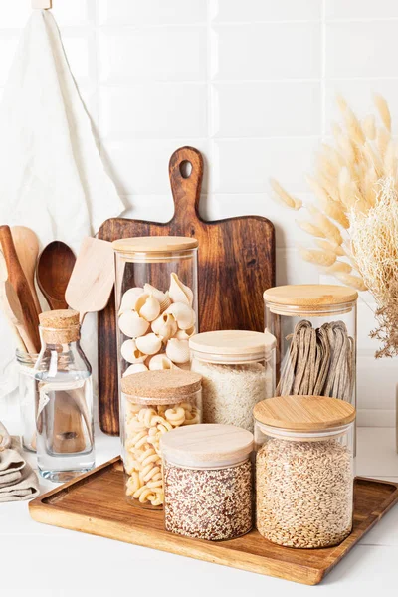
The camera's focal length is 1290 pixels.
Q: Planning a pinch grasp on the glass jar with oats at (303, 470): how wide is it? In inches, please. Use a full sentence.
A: The width across the glass jar with oats at (303, 470) works out to 4 in.
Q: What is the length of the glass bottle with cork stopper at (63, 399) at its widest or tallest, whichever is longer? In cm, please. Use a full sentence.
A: The object referred to as the glass bottle with cork stopper at (63, 399) is roughly 19 cm long.
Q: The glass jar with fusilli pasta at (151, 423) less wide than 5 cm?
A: no
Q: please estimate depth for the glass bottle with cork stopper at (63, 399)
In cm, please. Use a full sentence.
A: The glass bottle with cork stopper at (63, 399) lies at roughly 145 cm from the camera.
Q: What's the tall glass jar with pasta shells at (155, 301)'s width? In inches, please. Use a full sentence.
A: In reality, the tall glass jar with pasta shells at (155, 301) is 3 in wide.
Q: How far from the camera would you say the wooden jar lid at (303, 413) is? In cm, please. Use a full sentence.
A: The depth of the wooden jar lid at (303, 413) is 125 cm.
